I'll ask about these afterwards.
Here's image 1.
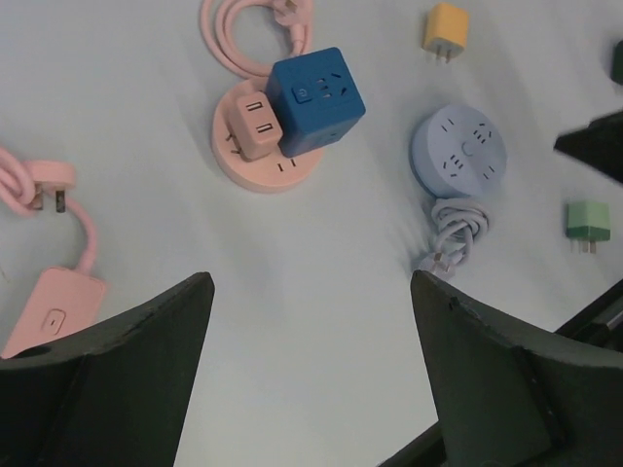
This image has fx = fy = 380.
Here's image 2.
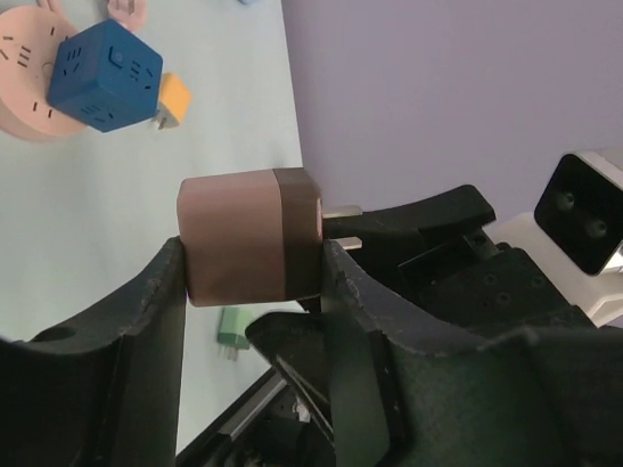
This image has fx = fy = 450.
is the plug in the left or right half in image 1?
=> Right.
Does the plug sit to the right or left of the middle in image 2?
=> Left.
